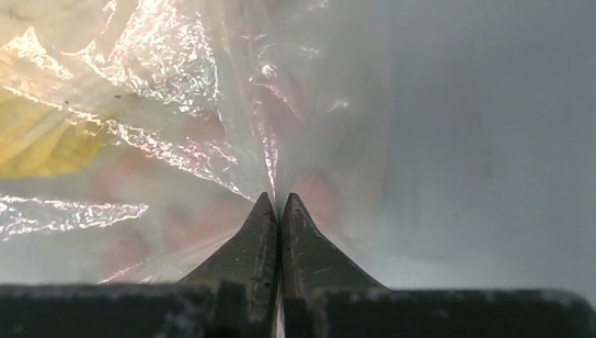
**Question:** Please report the distance between the lens and point (18, 119). Use mm. No need to be exact. Digits only.
**Answer:** 197

**Question:** What's the 3D distance point (109, 24) to point (483, 248) in mm? No need to be exact. Digits only.
**Answer:** 158

**Question:** Please compute the straight-line distance between point (236, 262) and point (18, 119). Use mm. No need to be exact. Digits only.
**Answer:** 156

**Question:** Point (236, 262) or point (300, 158), which one's closer?
**Answer:** point (236, 262)

**Question:** what depth is point (483, 248) at
Use mm. No need to be exact. Digits only.
**Answer:** 143

**Question:** Which is nearer in depth, point (438, 240) or point (174, 59)?
**Answer:** point (438, 240)

**Question:** Taking depth into account, what's the distance between point (438, 240) and point (174, 59) in mm? No need to be exact. Digits only.
**Answer:** 113

**Question:** Please report the distance between the lens and point (109, 24). Use mm. No need to be exact. Digits only.
**Answer:** 181

